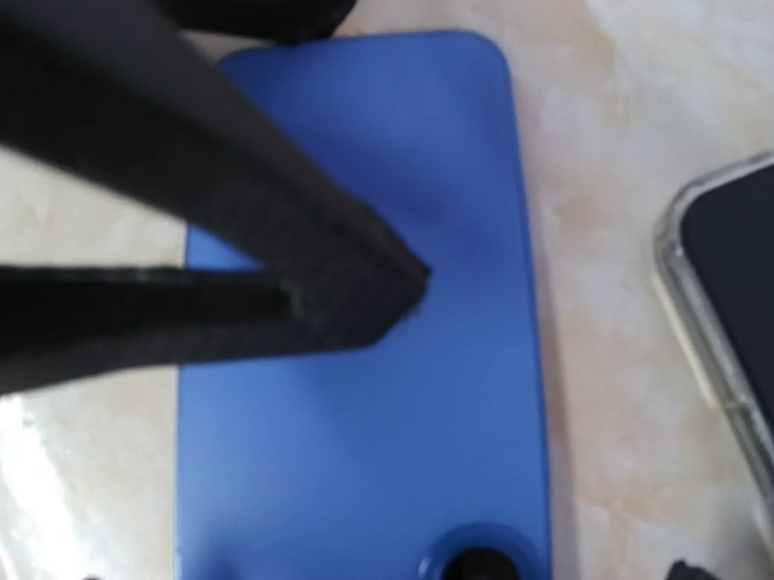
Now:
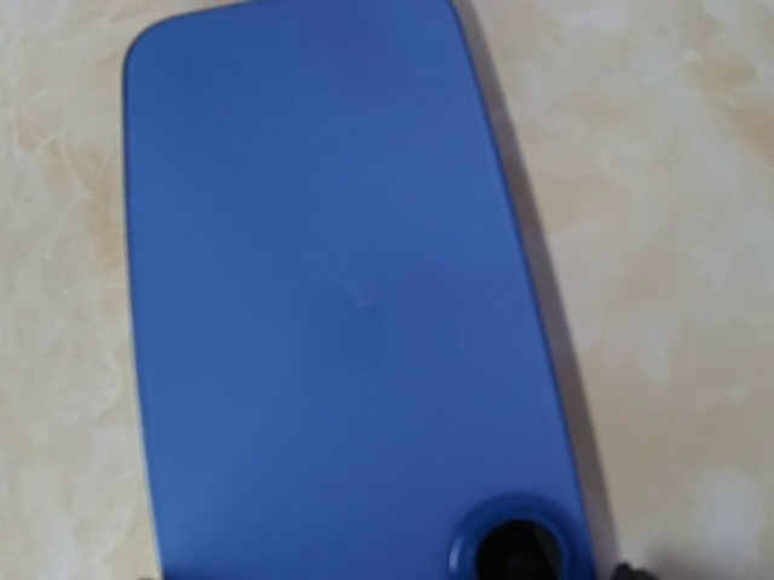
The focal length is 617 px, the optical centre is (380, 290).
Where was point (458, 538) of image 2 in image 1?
moved
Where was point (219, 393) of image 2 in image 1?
out of view
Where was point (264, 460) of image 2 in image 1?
out of view
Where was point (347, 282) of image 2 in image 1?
out of view
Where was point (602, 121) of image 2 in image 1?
[122, 411]
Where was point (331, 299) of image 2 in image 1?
out of view
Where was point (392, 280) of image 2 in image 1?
out of view
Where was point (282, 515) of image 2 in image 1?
out of view
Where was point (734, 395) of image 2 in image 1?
out of view
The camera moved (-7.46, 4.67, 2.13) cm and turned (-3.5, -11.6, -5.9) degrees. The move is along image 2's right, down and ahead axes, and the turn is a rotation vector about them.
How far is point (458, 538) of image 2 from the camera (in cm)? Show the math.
Match in image 1: it moved, so can't triangulate
Depth by eye ≈ 9.2 cm
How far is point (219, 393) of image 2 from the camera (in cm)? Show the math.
Match in image 1: out of view, so can't triangulate
Depth by eye ≈ 10.0 cm
